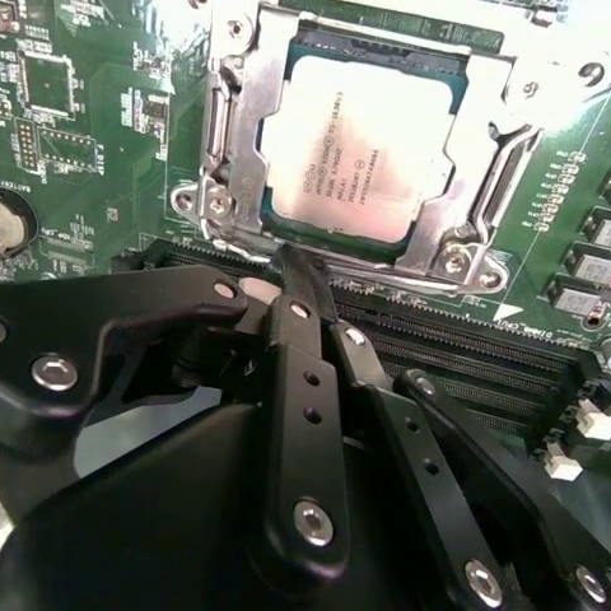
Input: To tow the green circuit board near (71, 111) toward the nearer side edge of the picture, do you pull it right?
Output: no
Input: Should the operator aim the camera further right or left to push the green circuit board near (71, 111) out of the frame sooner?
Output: right
